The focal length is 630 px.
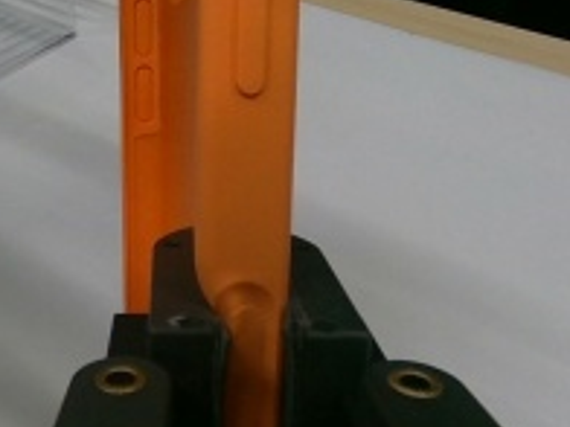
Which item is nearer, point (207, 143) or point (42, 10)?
point (207, 143)

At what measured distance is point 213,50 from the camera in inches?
2.73

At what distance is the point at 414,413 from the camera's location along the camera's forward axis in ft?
0.218

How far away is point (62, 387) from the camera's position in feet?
0.579

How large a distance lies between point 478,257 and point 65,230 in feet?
0.494

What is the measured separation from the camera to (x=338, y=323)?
0.076 m

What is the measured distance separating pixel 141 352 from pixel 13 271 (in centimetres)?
14.9

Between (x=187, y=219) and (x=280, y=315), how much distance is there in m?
0.050

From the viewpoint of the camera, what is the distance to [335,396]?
0.246ft

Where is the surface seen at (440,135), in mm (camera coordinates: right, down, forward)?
(68, -35, 303)

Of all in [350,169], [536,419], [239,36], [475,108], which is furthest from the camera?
[475,108]

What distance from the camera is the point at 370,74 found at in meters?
0.340

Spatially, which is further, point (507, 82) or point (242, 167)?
point (507, 82)

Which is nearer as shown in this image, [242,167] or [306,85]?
[242,167]

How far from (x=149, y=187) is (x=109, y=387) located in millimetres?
63

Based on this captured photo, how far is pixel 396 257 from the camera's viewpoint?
23.7 centimetres

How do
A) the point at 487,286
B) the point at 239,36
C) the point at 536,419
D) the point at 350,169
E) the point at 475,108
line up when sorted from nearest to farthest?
the point at 239,36, the point at 536,419, the point at 487,286, the point at 350,169, the point at 475,108

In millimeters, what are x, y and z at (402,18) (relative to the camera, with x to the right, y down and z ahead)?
(76, -131, 450)

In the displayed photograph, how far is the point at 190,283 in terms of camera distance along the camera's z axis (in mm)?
82

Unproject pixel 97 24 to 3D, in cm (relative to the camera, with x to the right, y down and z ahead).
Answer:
(-10.8, -11.0, 35.6)

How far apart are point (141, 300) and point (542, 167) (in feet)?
0.699

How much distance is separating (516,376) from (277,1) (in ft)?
0.550

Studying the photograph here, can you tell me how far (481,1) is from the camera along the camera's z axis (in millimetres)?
1354
